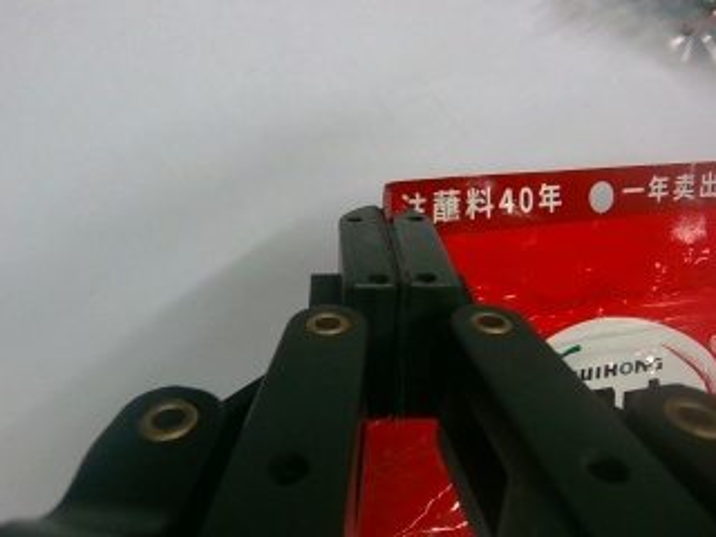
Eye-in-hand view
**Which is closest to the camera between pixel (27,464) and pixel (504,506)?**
Pixel (504,506).

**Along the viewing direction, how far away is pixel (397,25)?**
19.5 cm.

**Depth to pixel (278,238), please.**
15.5 cm.

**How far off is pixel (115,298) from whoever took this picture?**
14.0 cm.

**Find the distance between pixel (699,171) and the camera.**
16.3 cm.

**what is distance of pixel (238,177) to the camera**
16.0 cm.

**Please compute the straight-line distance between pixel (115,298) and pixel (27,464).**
4.7 cm.

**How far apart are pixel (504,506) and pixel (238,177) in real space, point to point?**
12.9 cm.

